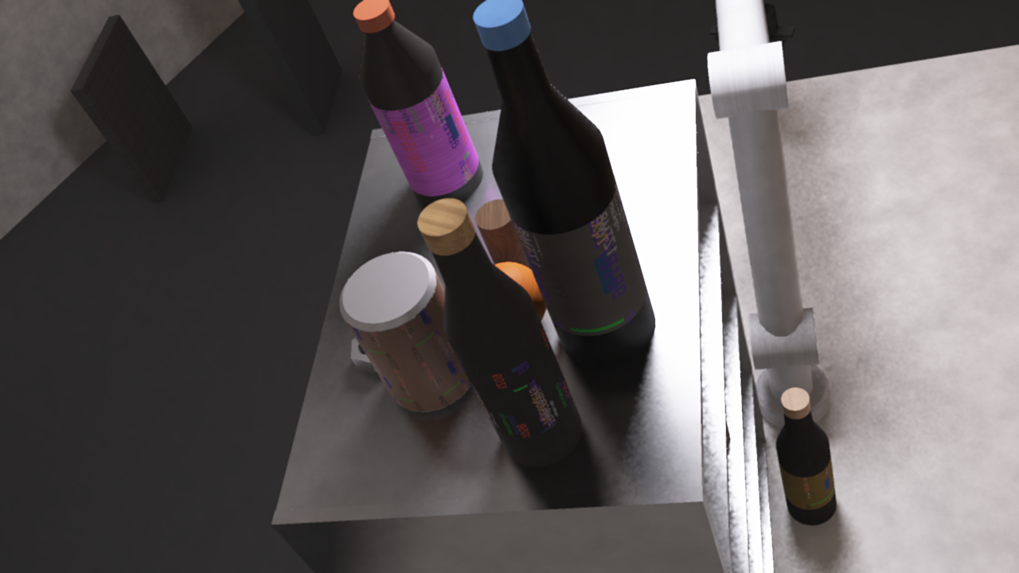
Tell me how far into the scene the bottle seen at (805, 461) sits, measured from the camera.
~1.25 m.
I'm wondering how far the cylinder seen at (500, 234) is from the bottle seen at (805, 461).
~0.56 m.
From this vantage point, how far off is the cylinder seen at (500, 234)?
~0.88 m.
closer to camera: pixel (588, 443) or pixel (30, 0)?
Pixel (588, 443).
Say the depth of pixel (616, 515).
~0.77 m.
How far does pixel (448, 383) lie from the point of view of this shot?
~0.83 m.
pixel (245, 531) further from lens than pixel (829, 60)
Nope.
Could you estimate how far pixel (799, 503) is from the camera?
~1.32 m.
